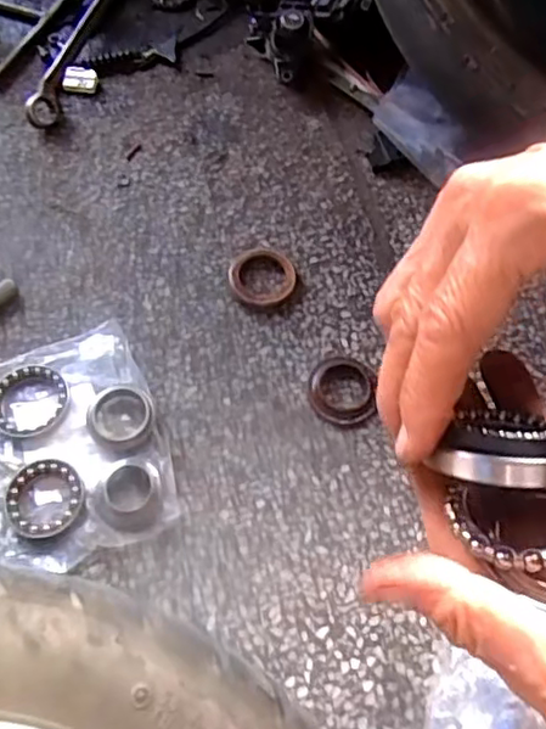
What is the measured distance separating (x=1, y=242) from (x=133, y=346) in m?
0.127

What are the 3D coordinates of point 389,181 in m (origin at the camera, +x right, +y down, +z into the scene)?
(0.089, -0.140, 0.548)

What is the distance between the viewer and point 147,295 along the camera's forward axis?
492 mm

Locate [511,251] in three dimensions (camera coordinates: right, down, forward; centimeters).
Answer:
(6.7, -3.2, 20.3)

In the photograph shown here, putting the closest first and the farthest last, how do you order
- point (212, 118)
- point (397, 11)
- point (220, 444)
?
point (220, 444)
point (397, 11)
point (212, 118)

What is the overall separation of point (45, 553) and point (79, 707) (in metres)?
0.130

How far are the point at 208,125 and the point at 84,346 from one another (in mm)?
213

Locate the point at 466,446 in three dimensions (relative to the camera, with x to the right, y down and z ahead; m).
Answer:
(0.059, 0.024, 0.228)

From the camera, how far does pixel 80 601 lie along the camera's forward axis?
1.034 ft

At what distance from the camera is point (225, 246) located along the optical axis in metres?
0.513

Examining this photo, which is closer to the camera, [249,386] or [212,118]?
[249,386]

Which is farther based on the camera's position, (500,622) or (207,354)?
(207,354)

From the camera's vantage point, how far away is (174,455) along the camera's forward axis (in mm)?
444

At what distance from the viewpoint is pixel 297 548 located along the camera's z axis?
1.396 feet

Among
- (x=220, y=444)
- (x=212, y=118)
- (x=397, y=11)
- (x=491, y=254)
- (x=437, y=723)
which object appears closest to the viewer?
(x=491, y=254)

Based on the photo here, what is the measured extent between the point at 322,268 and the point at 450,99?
0.507 ft

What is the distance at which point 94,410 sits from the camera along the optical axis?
449 mm

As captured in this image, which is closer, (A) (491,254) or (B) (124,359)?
(A) (491,254)

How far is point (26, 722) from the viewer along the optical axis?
289 mm

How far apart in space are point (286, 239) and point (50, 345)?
0.585 feet

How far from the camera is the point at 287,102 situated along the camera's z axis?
0.577m

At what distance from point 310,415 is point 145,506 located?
114mm

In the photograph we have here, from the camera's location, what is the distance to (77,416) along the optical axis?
1.468ft
